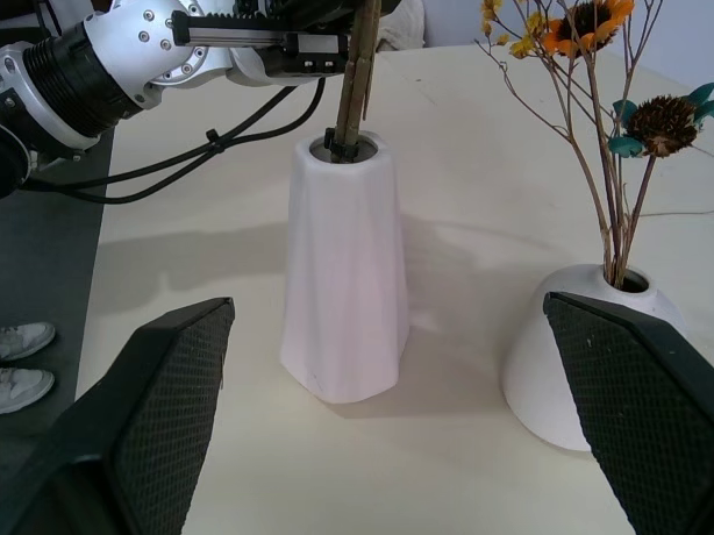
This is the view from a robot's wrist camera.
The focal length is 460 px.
closest to lens, the point at (672,370) or the point at (327,184) ... the point at (672,370)
less depth (the point at (580,354) vs the point at (111,399)) ... the point at (111,399)
camera depth of the point at (592,357) ... 8.5 cm
the point at (354,377) camera depth ... 23.7 cm
direct distance the point at (595,12)–the point at (111,399) ... 19.6 cm
line length the point at (327,184) to the point at (354,377) ... 10.7 cm
measured distance the point at (592,357) to the point at (672,370) ... 2.0 cm
measured depth of the point at (595,12) ... 16.6 cm
